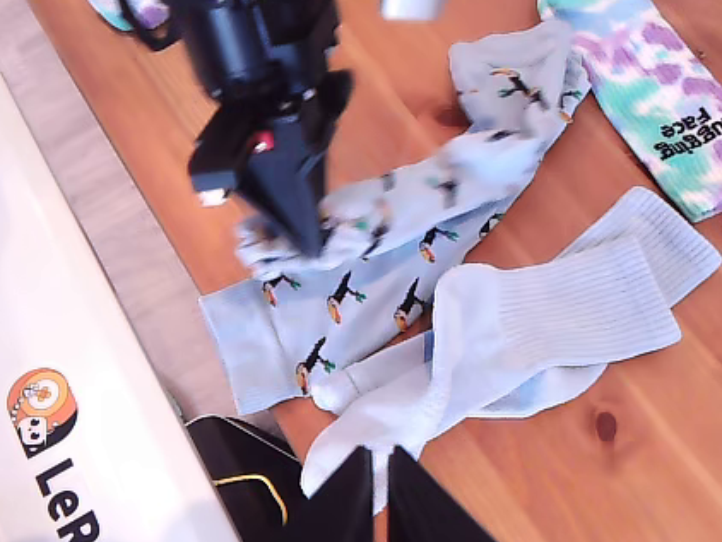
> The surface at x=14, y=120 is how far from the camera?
51.7 centimetres.
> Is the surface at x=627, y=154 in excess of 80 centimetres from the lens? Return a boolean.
False
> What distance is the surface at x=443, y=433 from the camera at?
41.8 centimetres.
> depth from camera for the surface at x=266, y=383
42.7 centimetres.
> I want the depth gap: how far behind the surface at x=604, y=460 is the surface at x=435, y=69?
12.5 centimetres.
